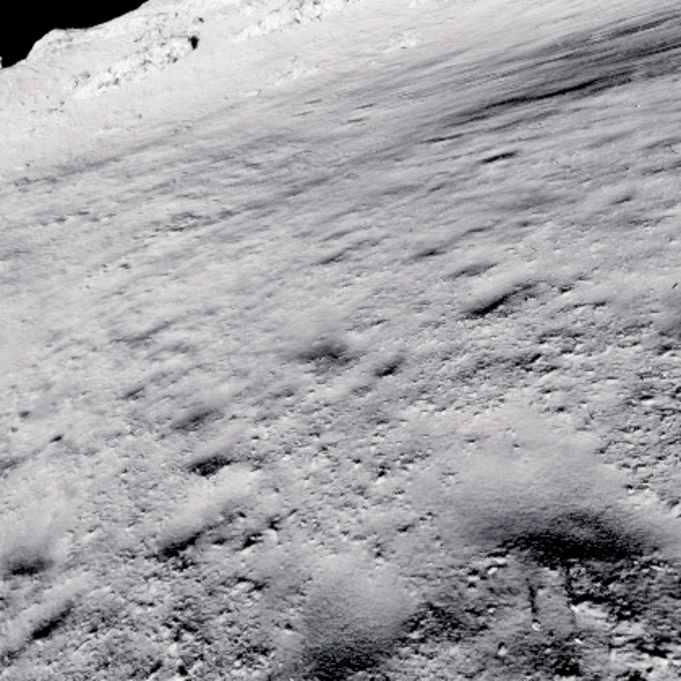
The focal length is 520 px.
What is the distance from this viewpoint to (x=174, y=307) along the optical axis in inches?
441

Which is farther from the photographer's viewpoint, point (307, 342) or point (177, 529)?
point (307, 342)

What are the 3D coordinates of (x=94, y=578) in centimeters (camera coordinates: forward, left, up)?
(546, 248, -235)

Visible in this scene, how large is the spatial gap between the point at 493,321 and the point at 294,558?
3.27 m

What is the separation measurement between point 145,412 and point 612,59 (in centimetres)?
1689

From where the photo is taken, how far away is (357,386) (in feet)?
20.1

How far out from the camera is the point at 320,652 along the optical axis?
380 cm

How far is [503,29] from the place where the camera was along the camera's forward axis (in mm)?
30137

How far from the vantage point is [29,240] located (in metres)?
22.0

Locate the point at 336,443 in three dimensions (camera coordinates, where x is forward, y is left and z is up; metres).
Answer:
(5.51, 0.05, -1.03)

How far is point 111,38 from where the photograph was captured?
5627 centimetres

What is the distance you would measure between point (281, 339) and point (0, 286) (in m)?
15.8

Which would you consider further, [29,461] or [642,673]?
[29,461]

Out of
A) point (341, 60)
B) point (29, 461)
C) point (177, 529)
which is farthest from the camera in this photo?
point (341, 60)

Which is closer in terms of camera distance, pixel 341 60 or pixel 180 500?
pixel 180 500

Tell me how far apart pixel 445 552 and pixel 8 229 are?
2776 cm

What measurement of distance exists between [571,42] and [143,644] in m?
25.6

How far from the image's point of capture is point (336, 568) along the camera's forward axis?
4.31 meters

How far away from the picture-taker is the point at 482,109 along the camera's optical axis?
1528 cm

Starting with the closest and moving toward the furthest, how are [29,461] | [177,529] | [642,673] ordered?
[642,673] → [177,529] → [29,461]

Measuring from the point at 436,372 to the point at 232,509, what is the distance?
8.31 feet

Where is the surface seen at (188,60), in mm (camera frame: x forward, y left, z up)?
(46270, 14521, 26783)

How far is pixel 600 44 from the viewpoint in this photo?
18903mm
